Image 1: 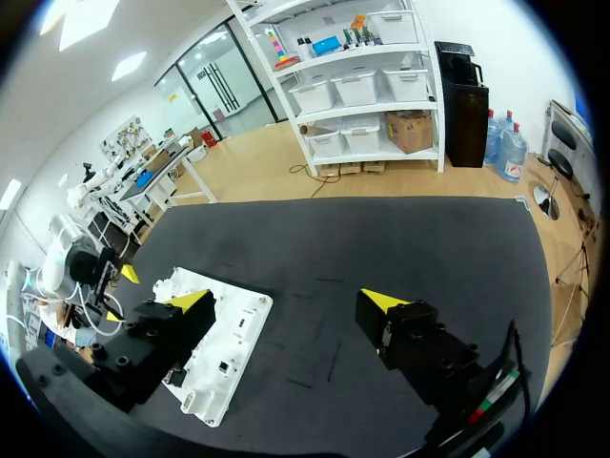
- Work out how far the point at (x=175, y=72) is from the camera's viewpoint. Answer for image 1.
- 2.37 metres
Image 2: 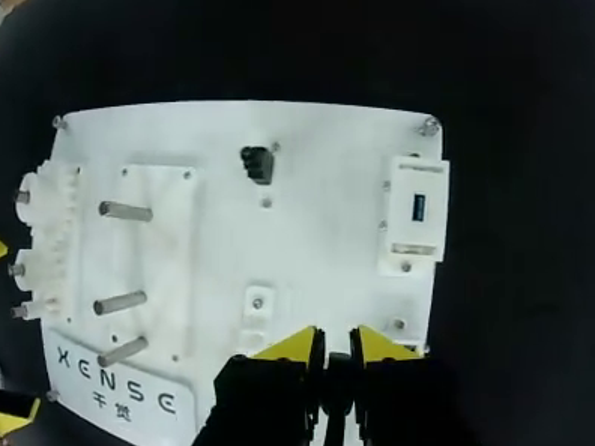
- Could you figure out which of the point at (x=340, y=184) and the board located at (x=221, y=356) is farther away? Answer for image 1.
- the point at (x=340, y=184)
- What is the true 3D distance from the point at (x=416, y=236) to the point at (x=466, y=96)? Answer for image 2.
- 0.10 metres
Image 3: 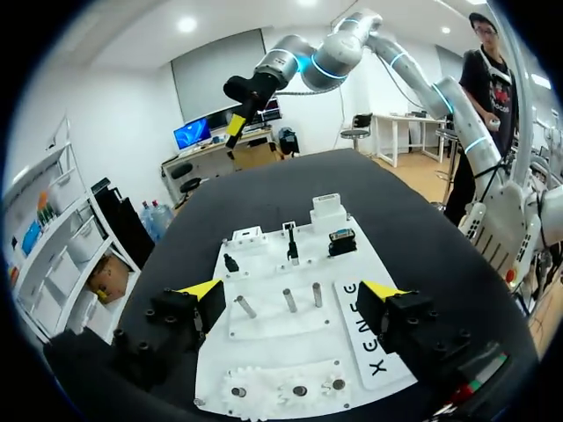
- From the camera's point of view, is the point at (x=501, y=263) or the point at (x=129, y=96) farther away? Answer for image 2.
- the point at (x=129, y=96)
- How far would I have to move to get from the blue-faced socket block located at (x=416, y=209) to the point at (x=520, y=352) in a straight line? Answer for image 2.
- 0.12 metres
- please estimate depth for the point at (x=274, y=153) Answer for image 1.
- 2.34 metres
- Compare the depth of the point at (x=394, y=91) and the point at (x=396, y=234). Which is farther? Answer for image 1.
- the point at (x=394, y=91)
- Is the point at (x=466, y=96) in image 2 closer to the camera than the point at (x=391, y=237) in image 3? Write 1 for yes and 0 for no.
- 1
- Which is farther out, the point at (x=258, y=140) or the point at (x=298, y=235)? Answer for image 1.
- the point at (x=258, y=140)
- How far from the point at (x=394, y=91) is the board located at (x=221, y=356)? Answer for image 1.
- 1.45 metres
